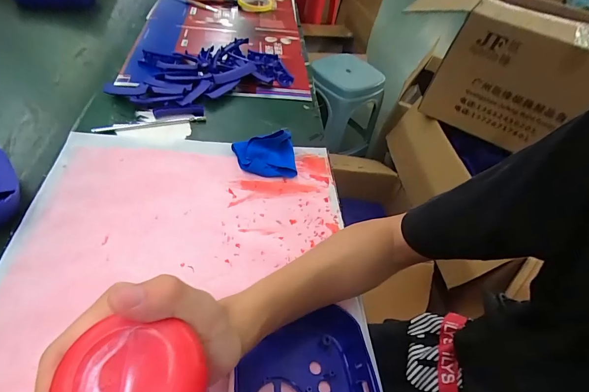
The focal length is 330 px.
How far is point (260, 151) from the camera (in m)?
0.482
